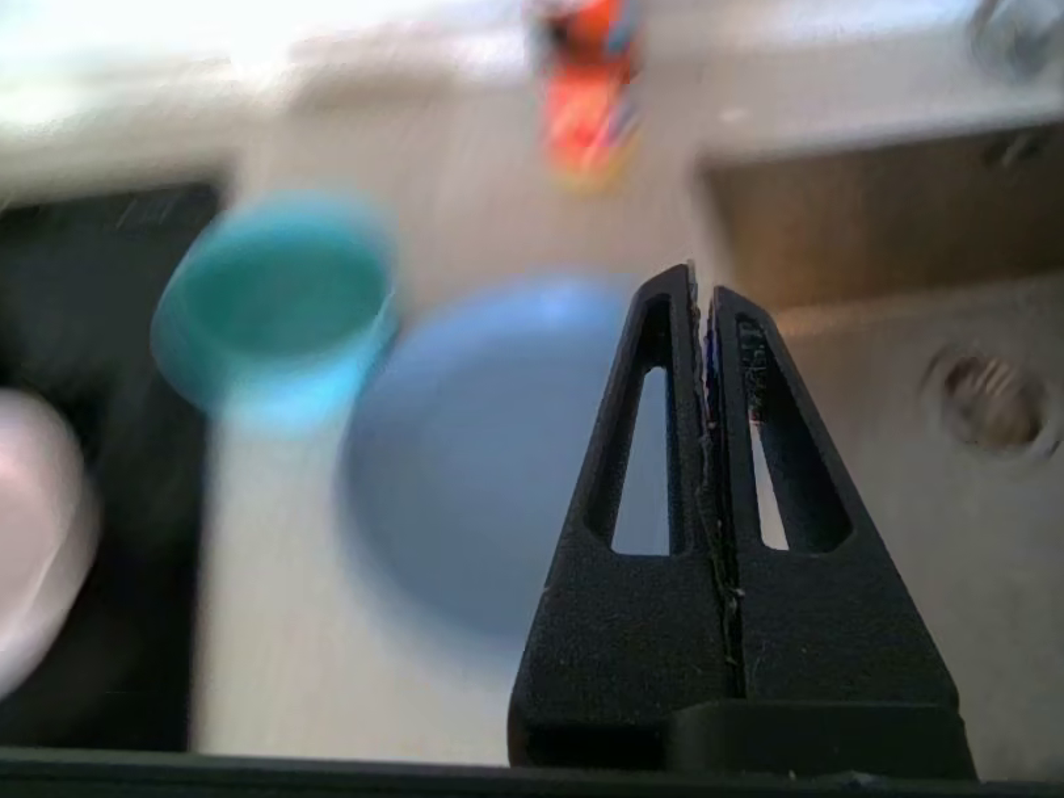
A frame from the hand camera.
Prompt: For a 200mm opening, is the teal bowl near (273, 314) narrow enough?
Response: Yes

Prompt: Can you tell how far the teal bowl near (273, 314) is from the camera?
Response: 487mm

